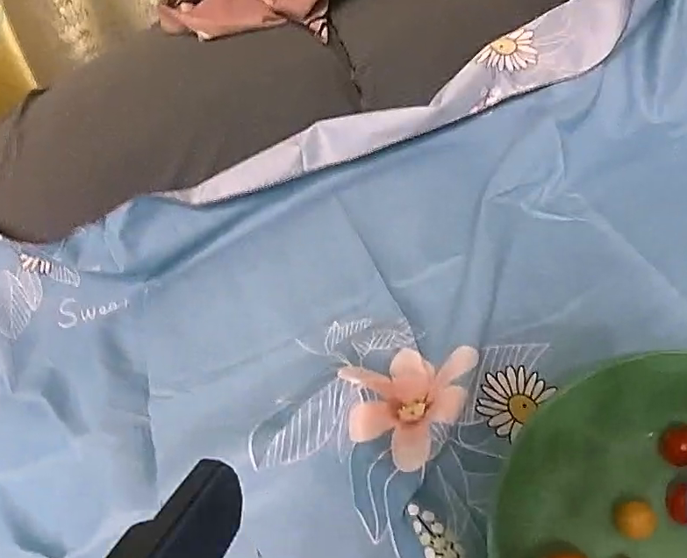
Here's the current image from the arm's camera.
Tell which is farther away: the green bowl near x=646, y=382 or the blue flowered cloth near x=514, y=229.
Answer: the blue flowered cloth
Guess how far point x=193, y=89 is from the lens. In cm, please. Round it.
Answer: I'd say 55 cm.
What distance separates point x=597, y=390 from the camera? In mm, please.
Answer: Estimated at 280 mm.
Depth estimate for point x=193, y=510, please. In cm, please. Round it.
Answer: Looks like 9 cm.
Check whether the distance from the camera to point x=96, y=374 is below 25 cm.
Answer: No.
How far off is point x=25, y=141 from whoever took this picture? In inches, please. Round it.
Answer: 21 in.
